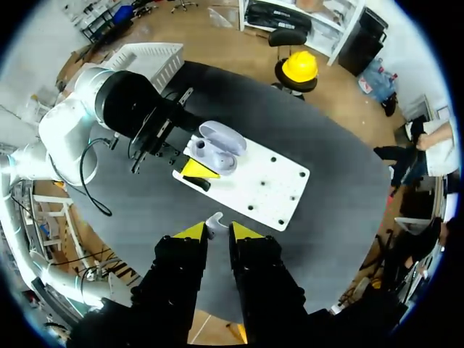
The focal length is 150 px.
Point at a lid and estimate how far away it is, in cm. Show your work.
Location: (221, 135)
Opposite edges: (200, 125), (246, 148)
Apparent size = √((246 − 200)² + (148 − 125)²) = 51 px
Physical size ≈ 4.8 cm
Distance from the camera = focal length × physical size ÷ apparent size = 150 × 4.8 ÷ 51 = 14.1 cm
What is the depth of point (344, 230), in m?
0.303
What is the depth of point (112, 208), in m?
0.367
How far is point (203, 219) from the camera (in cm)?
34.4
